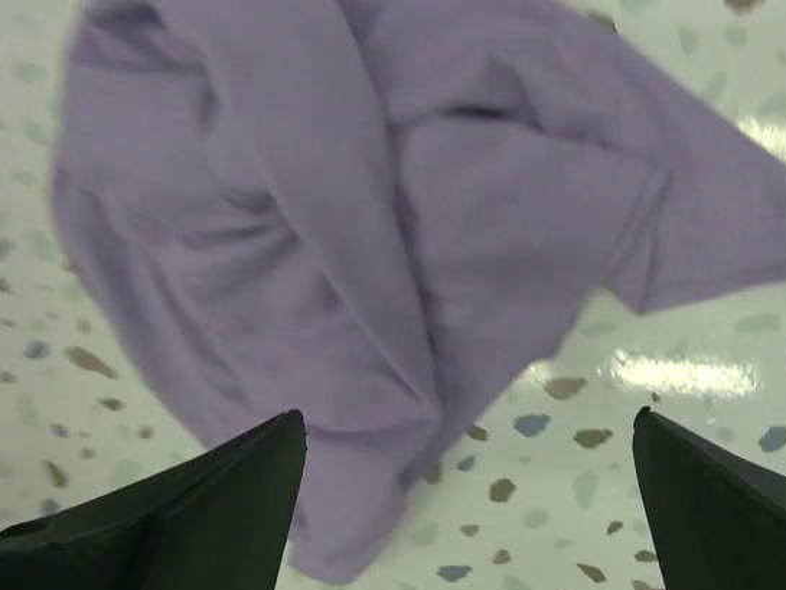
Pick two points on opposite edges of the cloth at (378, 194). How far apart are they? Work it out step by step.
Real size ≈ 28.8 cm
Edges: (126, 348), (626, 44)
Apparent size = √((626 - 126)² + (348 - 44)²) = 585 px
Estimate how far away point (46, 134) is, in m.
0.284
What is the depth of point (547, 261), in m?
0.246
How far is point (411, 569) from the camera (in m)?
0.328
